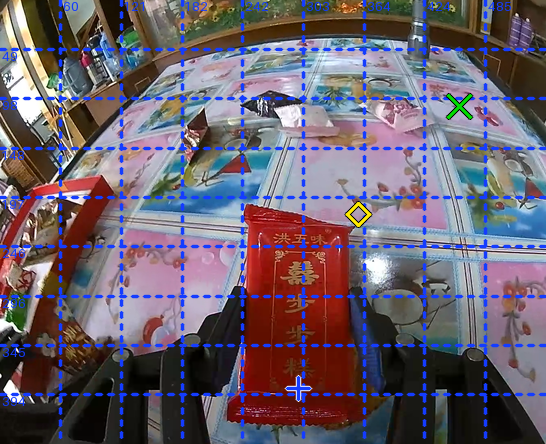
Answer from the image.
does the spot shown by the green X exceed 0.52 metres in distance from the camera no
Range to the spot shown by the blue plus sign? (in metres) roughly 0.089 metres
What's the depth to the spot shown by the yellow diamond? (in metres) roughly 0.165 metres
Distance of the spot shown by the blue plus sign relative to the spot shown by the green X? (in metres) roughly 0.339 metres
